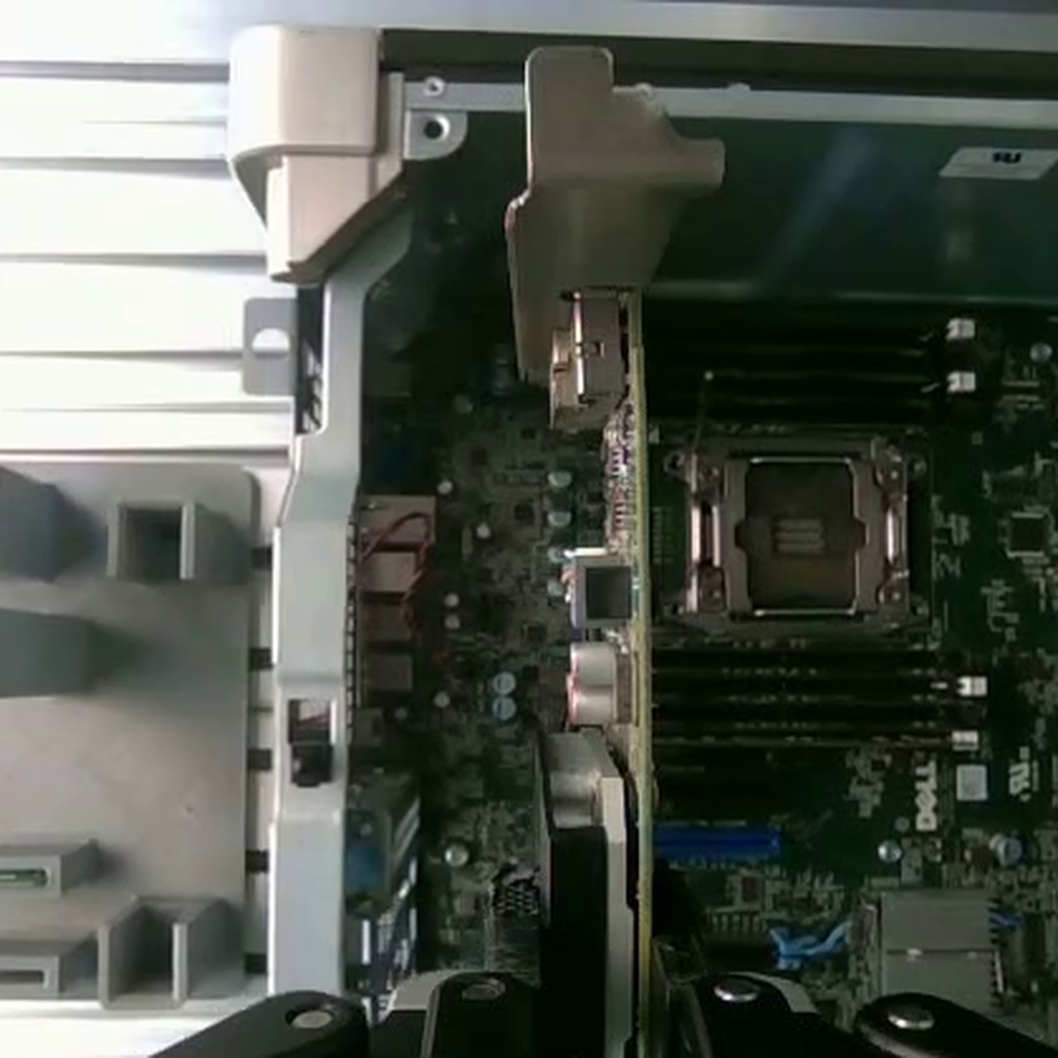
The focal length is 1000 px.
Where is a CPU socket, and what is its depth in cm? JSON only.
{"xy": [796, 529], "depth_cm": 38.1}
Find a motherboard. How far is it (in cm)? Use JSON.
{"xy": [892, 725], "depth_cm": 38.0}
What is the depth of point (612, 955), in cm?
13.2
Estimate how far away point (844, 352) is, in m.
0.385
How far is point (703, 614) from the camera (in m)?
0.378
